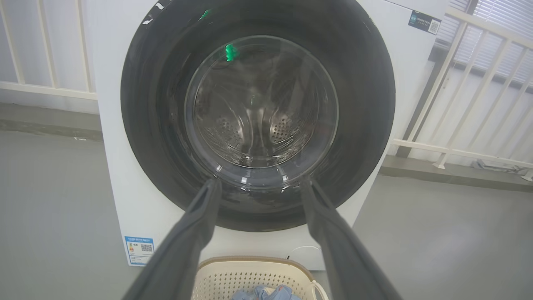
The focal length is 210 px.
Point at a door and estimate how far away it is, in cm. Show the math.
Position in the image: (366, 100)
Endpoints: (122, 116), (393, 116)
Size in the image = 393 - 122 = 271 px
True size ≈ 48.0 cm
Depth = focal length × true size / size in the image = 210 × 48.0 / 271 = 37.2 cm
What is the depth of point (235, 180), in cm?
46.7
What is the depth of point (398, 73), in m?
0.395
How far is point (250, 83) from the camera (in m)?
0.398
